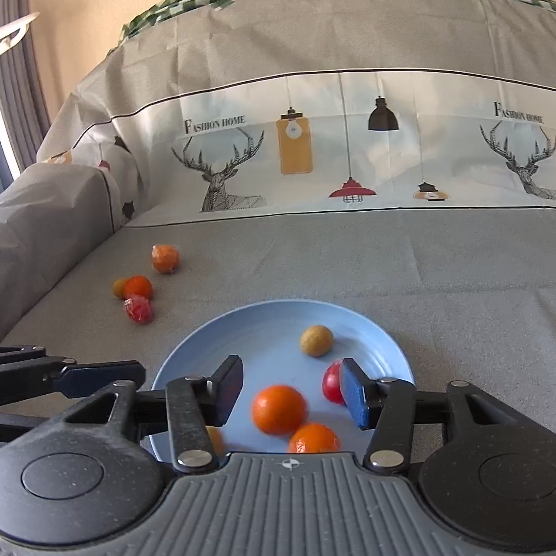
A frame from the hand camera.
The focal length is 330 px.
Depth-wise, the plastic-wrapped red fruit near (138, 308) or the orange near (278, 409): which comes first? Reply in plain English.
It's the orange.
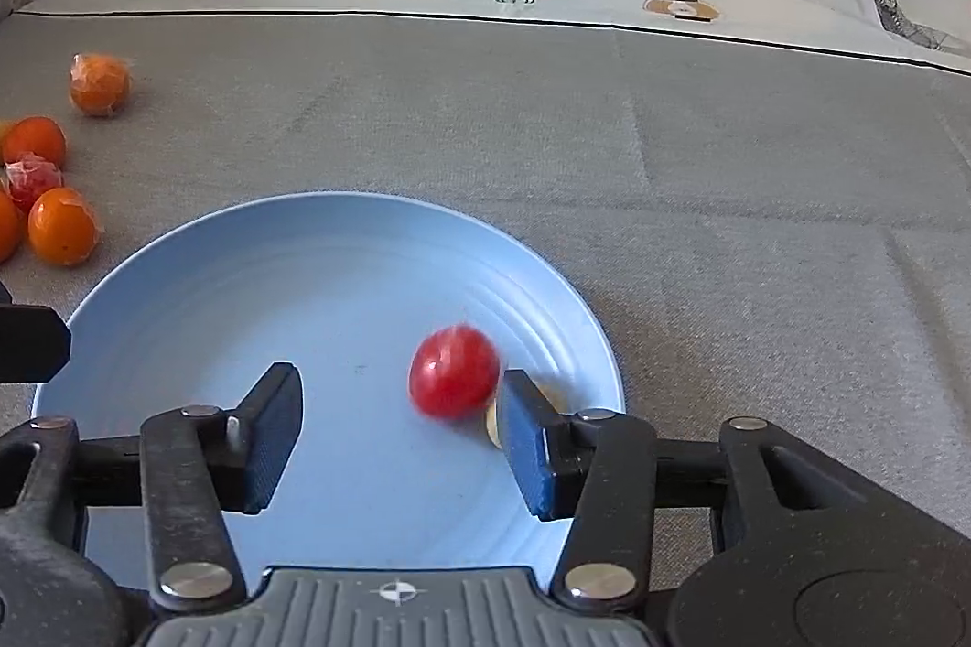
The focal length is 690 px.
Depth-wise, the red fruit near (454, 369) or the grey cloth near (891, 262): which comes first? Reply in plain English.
It's the red fruit.
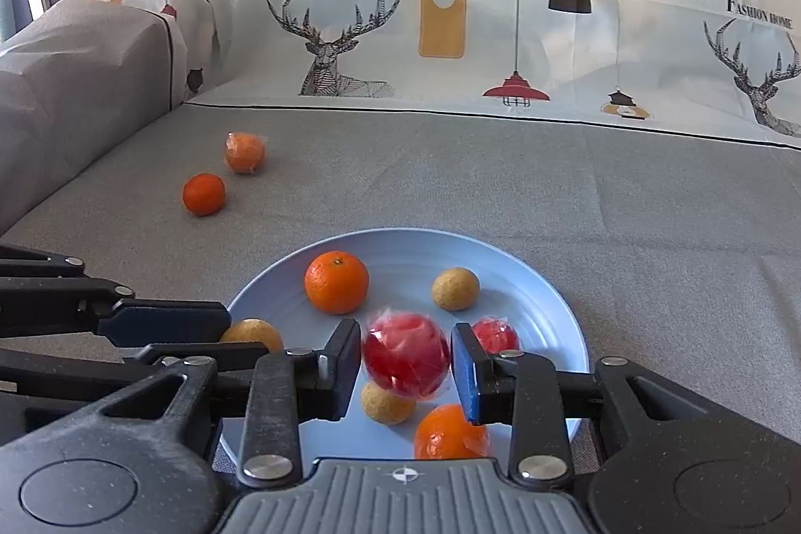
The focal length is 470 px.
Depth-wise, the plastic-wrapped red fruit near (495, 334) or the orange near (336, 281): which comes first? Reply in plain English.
It's the plastic-wrapped red fruit.
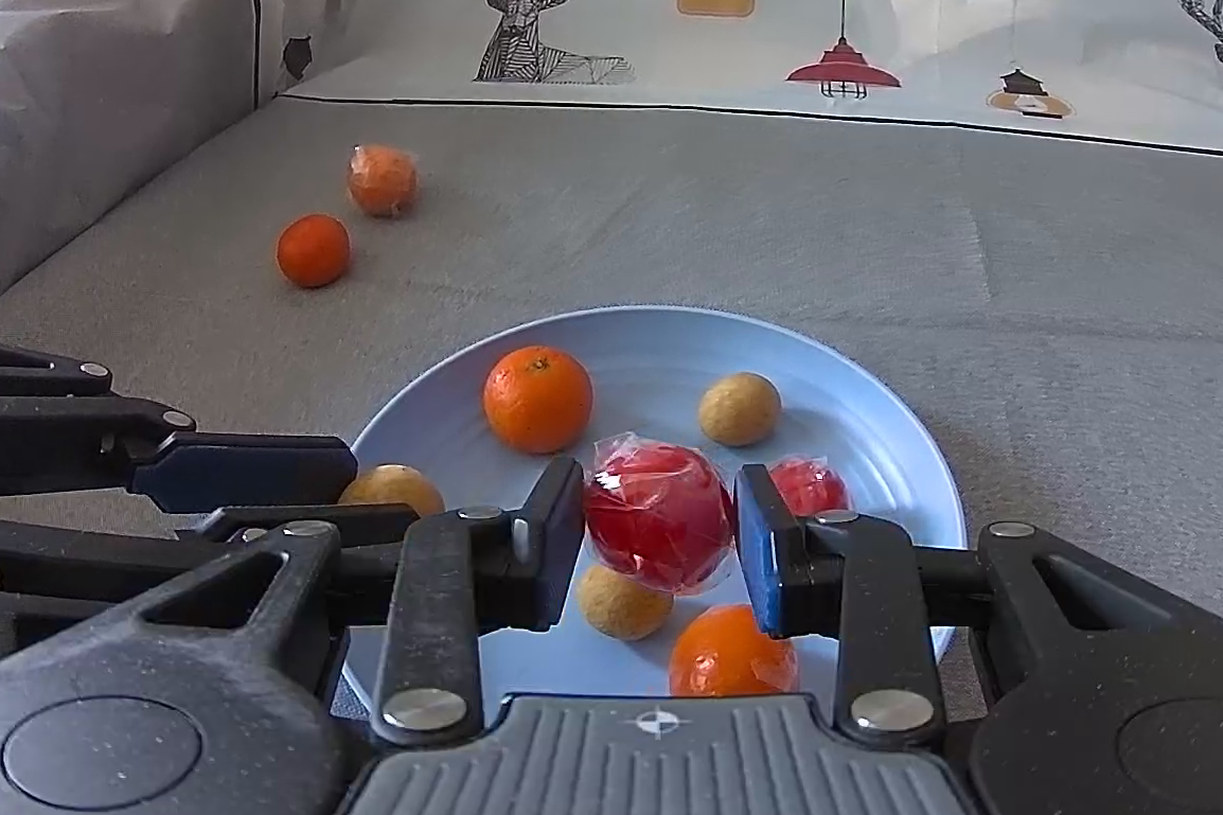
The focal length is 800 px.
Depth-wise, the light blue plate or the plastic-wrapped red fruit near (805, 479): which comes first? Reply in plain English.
It's the plastic-wrapped red fruit.
